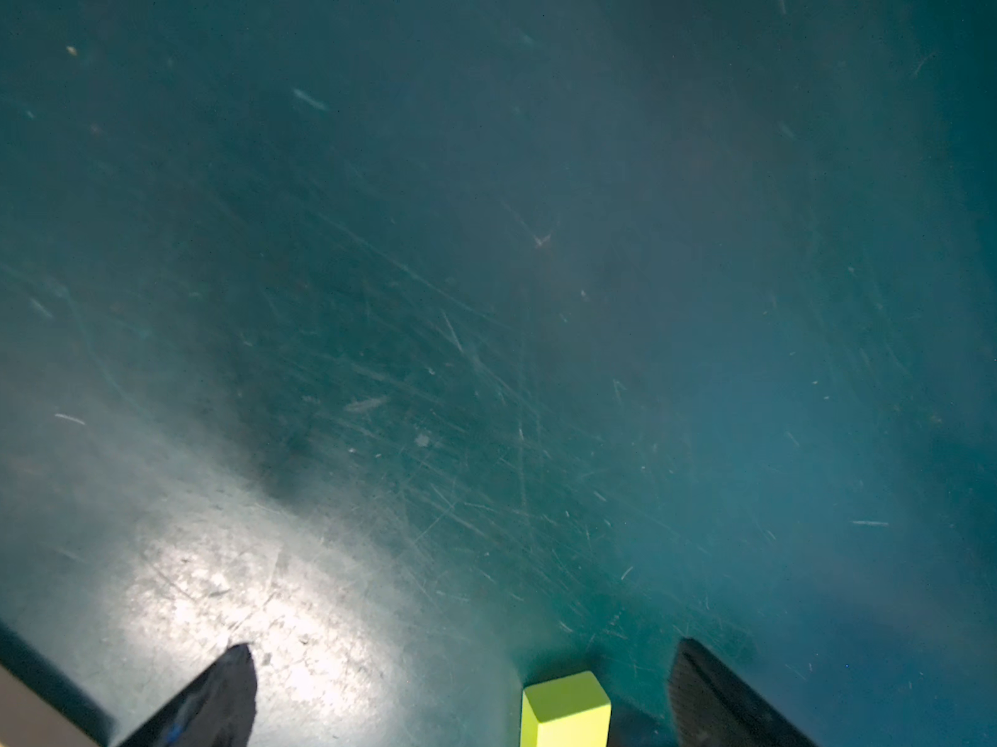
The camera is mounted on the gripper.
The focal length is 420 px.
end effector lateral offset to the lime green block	3.6 cm right
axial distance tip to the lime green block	2.7 cm
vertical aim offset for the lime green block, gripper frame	8.1 cm down
